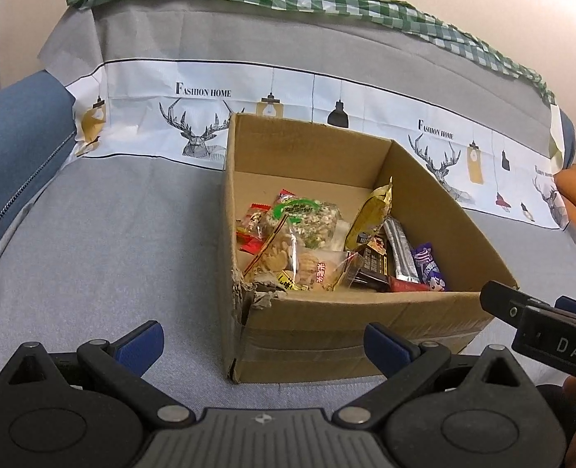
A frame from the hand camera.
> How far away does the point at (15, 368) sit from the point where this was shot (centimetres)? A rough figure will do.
6 cm
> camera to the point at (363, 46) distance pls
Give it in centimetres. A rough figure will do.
65 cm
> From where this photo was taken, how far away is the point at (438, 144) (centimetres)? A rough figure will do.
77 cm
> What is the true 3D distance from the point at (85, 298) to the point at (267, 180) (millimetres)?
332 mm
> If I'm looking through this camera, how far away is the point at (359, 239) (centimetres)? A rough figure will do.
36 cm
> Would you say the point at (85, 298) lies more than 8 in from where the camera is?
Yes
